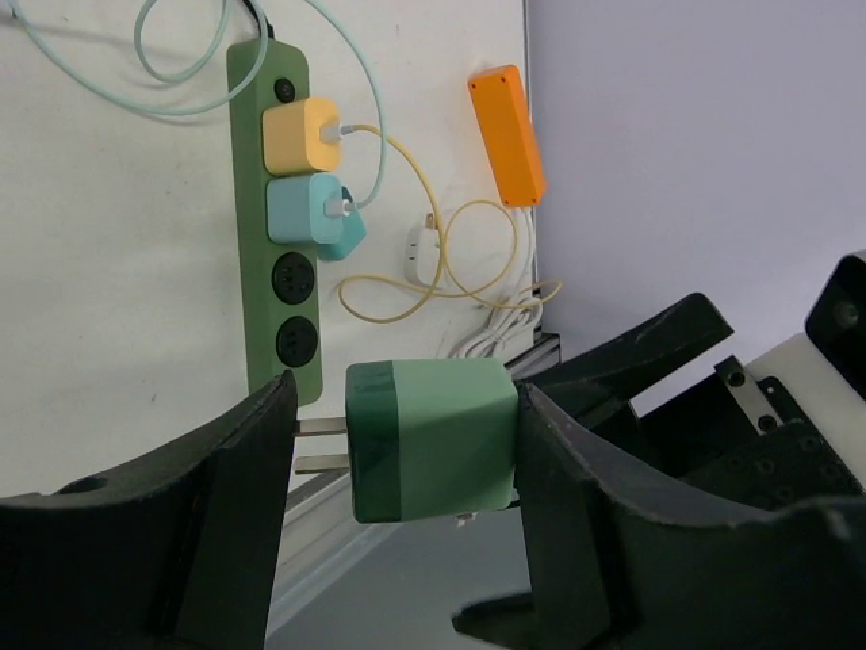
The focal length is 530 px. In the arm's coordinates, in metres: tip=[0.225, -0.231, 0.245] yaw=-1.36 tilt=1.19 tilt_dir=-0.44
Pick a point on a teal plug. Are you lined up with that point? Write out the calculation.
Teal plug: pixel (430, 425)
Going straight down, the gripper lands at: (410, 391)
Offset right in the image ≈ -0.010 m (measured in the arm's xy plane; from this camera angle, the point appears right of the landing spot)
Offset up in the image ≈ -0.006 m
Image right, in the arm's axes = (cos(yaw), sin(yaw)) = (cos(-1.36), sin(-1.36)) = (0.209, -0.978)
Image up, in the arm's axes = (-sin(yaw), cos(yaw)) = (0.978, 0.209)
Move = offset right · image right + offset up · image up = -0.010 · (0.209, -0.978) + (-0.006) · (0.978, 0.209) = (-0.008, 0.009) m
New position = tip + move = (0.225, -0.231) + (-0.008, 0.009) = (0.217, -0.222) m
Length of the move = √((-0.008)² + 0.009²) = 0.012 m
Lined up (within 0.02 m)? 0.012 < 0.02, so yes
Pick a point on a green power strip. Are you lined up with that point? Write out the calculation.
Green power strip: pixel (278, 274)
Going straight down, the gripper lands at: (410, 391)
Offset right in the image ≈ 0.118 m (measured in the arm's xy plane; from this camera angle, the point appears left of the landing spot)
Offset up in the image ≈ 0.044 m
Image right, in the arm's axes = (cos(yaw), sin(yaw)) = (cos(-1.36), sin(-1.36)) = (0.209, -0.978)
Image up, in the arm's axes = (-sin(yaw), cos(yaw)) = (0.978, 0.209)
Move = offset right · image right + offset up · image up = 0.118 · (0.209, -0.978) + 0.044 · (0.978, 0.209) = (0.068, -0.106) m
New position = tip + move = (0.225, -0.231) + (0.068, -0.106) = (0.293, -0.337) m
Length of the move = √(0.068² + (-0.106)²) = 0.126 m
Lined up (within 0.02 m)? 0.126 ≥ 0.02, so no
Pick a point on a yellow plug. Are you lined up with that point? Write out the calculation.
Yellow plug: pixel (299, 148)
Going straight down, the gripper lands at: (410, 391)
Offset right in the image ≈ 0.102 m (measured in the arm's xy plane; from this camera angle, the point appears left of the landing spot)
Offset up in the image ≈ 0.117 m
Image right, in the arm's axes = (cos(yaw), sin(yaw)) = (cos(-1.36), sin(-1.36)) = (0.209, -0.978)
Image up, in the arm's axes = (-sin(yaw), cos(yaw)) = (0.978, 0.209)
Move = offset right · image right + offset up · image up = 0.102 · (0.209, -0.978) + 0.117 · (0.978, 0.209) = (0.136, -0.075) m
New position = tip + move = (0.225, -0.231) + (0.136, -0.075) = (0.361, -0.306) m
Length of the move = √(0.136² + (-0.075)²) = 0.155 m
Lined up (within 0.02 m)? 0.155 ≥ 0.02, so no
